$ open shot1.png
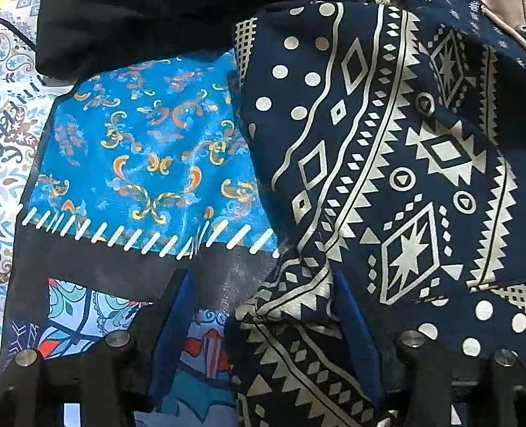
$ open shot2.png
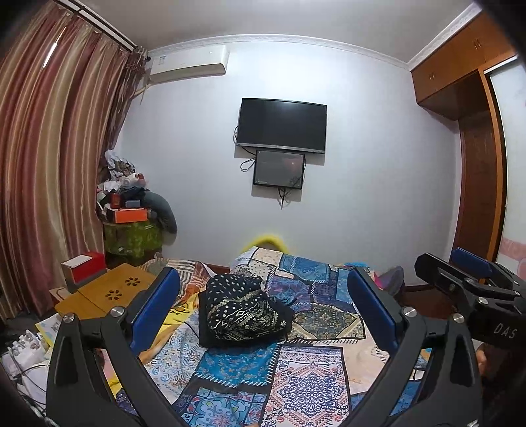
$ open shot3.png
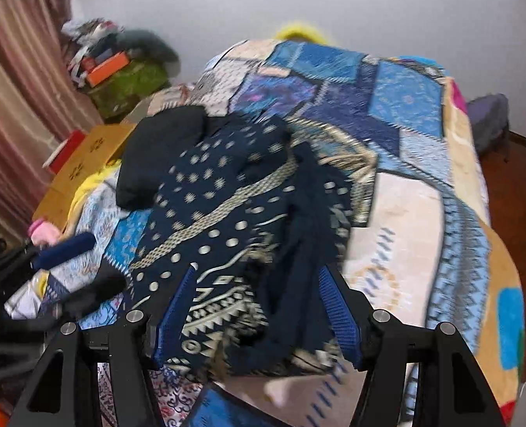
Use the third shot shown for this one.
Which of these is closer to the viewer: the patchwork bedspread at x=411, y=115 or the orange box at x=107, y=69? I'd say the patchwork bedspread.
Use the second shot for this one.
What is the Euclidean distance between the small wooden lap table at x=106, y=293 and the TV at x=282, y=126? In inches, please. Roughly 63.8 inches.
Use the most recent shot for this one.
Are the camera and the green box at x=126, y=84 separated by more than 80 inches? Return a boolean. false
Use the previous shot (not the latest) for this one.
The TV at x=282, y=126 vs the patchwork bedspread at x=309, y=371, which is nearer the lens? The patchwork bedspread, by the look of it.
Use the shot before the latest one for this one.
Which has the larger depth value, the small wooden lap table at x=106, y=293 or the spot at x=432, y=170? The spot at x=432, y=170, it's more distant.
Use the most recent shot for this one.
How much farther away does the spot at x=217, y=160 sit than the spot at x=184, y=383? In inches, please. 3.1 inches behind.
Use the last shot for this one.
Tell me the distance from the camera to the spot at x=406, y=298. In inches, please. It's about 7.2 inches away.
